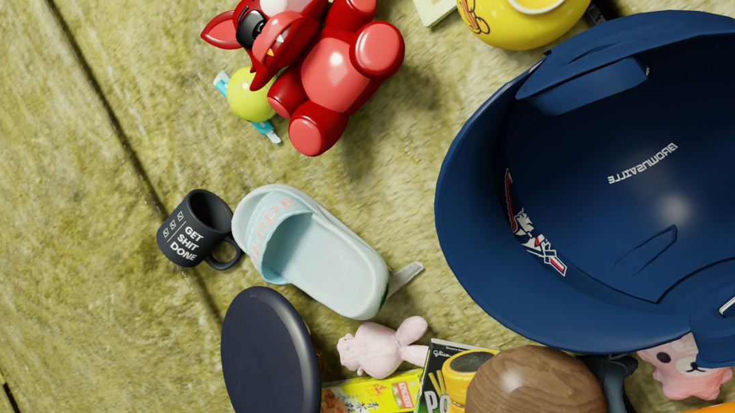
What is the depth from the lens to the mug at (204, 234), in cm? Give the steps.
Edges: (159, 247), (240, 248)
Real span across the line of sight: about 10.6 cm
Span in pixels = sqrt((240 - 159)^2 + (248 - 247)^2) = 81 px
Focal length: about 620 px
Distance from the camera = focal length * real span / span in pixels = 620 * 10.6 / 81 = 81.1 cm
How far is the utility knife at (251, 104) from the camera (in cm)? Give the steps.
Edges: (220, 71), (279, 143)
Real span across the line of sight: about 11.4 cm
Span in pixels = sqrt((279 - 220)^2 + (143 - 71)^2) = 93 px
Distance from the camera = focal length * real span / span in pixels = 620 * 11.4 / 93 = 76.0 cm
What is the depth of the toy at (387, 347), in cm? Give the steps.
Edges: (339, 358), (428, 347)
Real span across the line of sight: about 9.9 cm
Span in pixels = sqrt((428 - 339)^2 + (358 - 347)^2) = 90 px
Distance from the camera = focal length * real span / span in pixels = 620 * 9.9 / 90 = 68.2 cm
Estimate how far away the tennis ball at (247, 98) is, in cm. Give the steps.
Edges: (250, 65), (250, 122)
Real span across the line of sight: about 6.5 cm
Span in pixels = 122 - 65 = 57 px
Distance from the camera = focal length * real span / span in pixels = 620 * 6.5 / 57 = 70.7 cm
